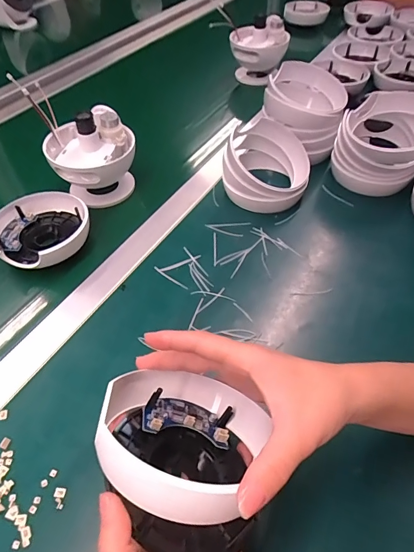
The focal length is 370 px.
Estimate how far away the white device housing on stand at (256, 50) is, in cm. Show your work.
Opposite edges: (266, 17), (266, 85)
True size ≈ 13.7 cm
Size in pixels = 85 - 17 = 68 px
Distance from the camera = focal length · true size / size in pixels = 370 · 13.7 / 68 = 74.5 cm
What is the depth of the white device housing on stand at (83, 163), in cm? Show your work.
Opposite edges: (76, 115), (130, 196)
True size ≈ 13.3 cm
Size in pixels = √((130 - 76)² + (196 - 115)²) = 97 px
Distance from the camera = focal length · true size / size in pixels = 370 · 13.3 / 97 = 50.7 cm
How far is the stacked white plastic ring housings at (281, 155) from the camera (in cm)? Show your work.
Opposite edges: (231, 156), (308, 156)
True size ≈ 10.4 cm
Size in pixels = 308 - 231 = 77 px
Distance from the camera = focal length · true size / size in pixels = 370 · 10.4 / 77 = 50.0 cm
